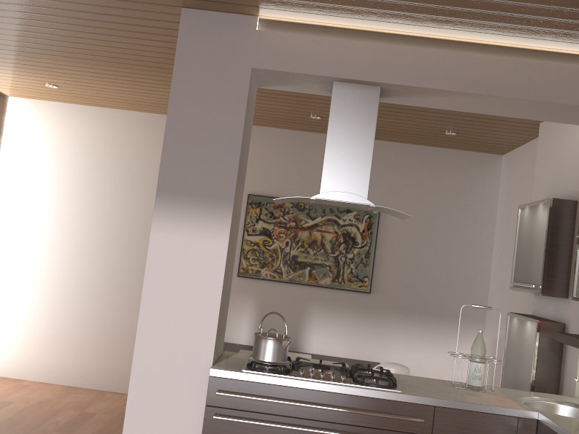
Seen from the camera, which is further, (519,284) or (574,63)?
(519,284)

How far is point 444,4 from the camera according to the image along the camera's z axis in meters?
2.90

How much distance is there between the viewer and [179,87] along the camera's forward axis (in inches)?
131

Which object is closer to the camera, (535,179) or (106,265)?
(535,179)

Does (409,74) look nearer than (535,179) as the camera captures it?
Yes

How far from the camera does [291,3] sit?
3104mm

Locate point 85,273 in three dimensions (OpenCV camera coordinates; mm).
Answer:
(-1960, 541, 6228)

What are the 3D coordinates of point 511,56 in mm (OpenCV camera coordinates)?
(1138, -824, 3319)

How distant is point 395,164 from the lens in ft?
20.4

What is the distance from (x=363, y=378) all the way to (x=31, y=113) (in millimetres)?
4636

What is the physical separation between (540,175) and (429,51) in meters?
1.83

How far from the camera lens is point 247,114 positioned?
3378mm

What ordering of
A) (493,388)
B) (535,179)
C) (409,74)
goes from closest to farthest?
(409,74) < (493,388) < (535,179)

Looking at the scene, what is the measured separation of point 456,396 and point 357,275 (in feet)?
9.63

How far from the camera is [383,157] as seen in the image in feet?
20.4

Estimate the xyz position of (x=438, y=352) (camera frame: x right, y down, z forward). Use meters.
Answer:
(1.40, 1.28, 6.10)

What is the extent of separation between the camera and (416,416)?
311 cm

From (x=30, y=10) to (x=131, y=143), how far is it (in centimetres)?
265

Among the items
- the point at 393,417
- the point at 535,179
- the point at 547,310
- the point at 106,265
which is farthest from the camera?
the point at 106,265

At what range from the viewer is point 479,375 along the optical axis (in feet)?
11.3

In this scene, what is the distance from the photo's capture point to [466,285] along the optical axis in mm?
6130

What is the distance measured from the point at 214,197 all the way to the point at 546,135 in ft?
8.70

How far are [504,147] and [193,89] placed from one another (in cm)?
351
